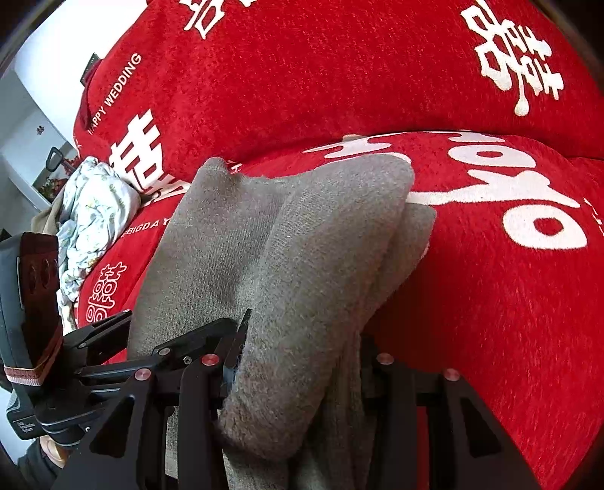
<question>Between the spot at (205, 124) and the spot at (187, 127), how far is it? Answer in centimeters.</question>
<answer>roughly 6.1 cm</answer>
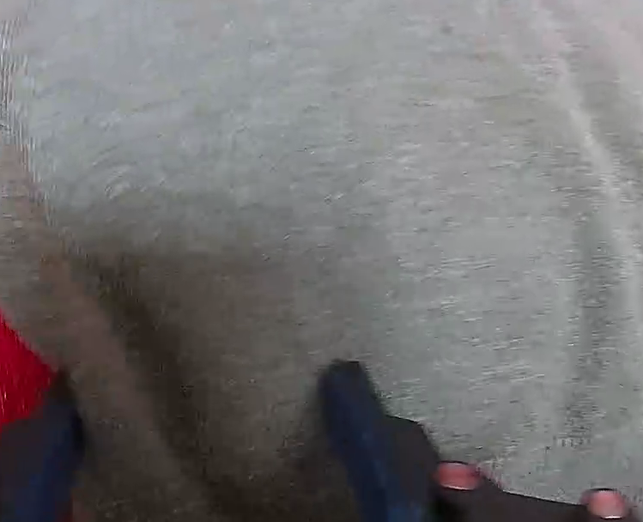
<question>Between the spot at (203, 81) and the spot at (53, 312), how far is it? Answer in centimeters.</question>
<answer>roughly 7.5 cm</answer>
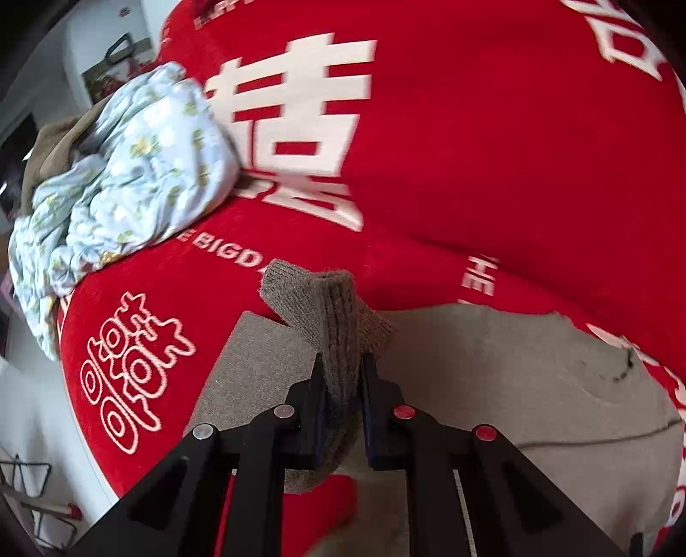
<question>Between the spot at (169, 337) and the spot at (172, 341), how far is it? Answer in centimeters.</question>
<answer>roughly 0.7 cm</answer>
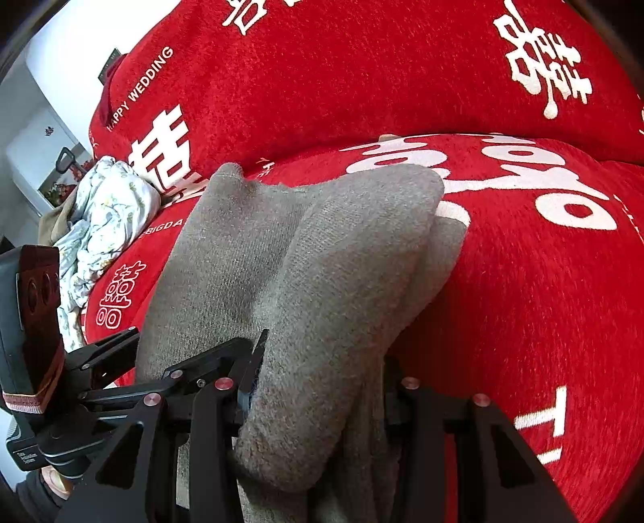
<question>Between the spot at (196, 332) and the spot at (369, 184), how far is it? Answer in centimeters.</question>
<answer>roughly 13.0 cm</answer>
